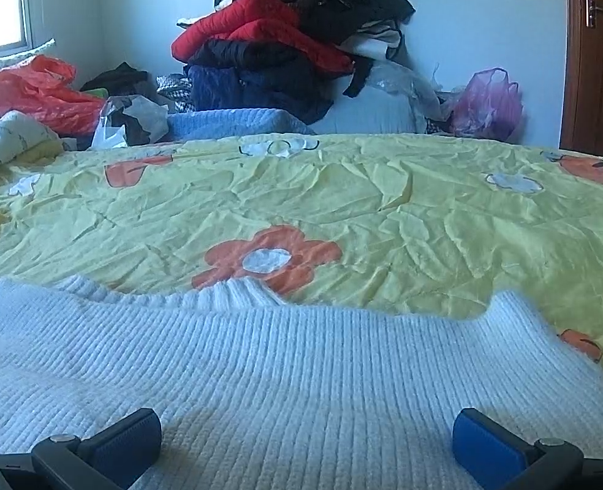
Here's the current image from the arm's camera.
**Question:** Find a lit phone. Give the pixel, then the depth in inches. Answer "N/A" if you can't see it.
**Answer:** N/A

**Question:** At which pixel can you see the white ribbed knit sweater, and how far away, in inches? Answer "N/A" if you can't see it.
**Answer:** 227,363, 6.3 inches

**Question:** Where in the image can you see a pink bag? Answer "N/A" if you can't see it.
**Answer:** 488,103

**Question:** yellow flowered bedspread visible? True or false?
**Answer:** True

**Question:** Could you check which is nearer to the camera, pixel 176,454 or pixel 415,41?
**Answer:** Pixel 176,454

